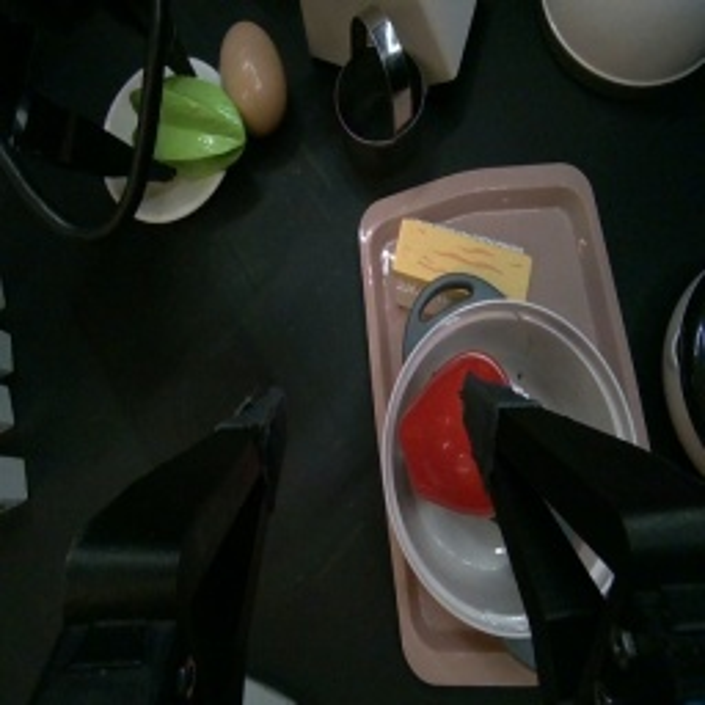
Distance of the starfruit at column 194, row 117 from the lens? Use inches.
10.4 in.
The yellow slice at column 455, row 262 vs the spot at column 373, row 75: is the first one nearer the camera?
Yes.
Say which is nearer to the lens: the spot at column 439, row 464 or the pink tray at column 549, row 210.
The spot at column 439, row 464.
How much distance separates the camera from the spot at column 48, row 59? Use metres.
0.329 m.
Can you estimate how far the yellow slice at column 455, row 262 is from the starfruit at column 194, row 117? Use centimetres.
17.2 cm.
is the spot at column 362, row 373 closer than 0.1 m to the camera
No.
